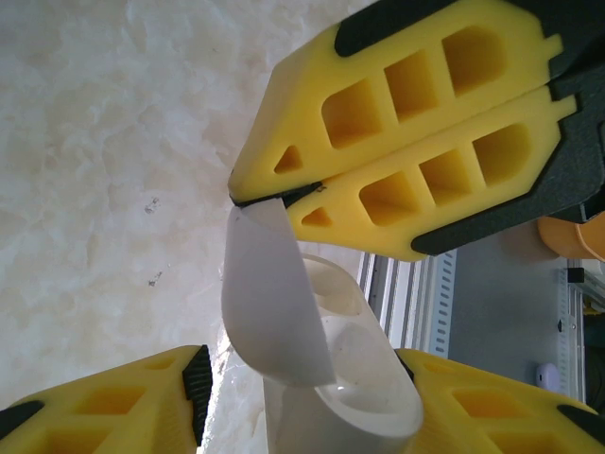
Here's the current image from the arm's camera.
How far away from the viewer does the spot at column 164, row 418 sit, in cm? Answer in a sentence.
The spot at column 164, row 418 appears at a camera distance of 6.6 centimetres.

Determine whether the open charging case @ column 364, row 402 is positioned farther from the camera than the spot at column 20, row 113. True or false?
false

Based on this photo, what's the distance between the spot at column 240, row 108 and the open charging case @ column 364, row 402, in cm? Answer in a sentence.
From the spot at column 240, row 108 to the open charging case @ column 364, row 402 it is 30.3 centimetres.

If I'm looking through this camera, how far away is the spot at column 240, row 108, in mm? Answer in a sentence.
Measured from the camera, the spot at column 240, row 108 is 329 millimetres away.

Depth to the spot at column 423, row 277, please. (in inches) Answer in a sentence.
The spot at column 423, row 277 sits 17.7 inches from the camera.

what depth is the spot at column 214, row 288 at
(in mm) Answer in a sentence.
In camera coordinates, the spot at column 214, row 288 has a depth of 292 millimetres.

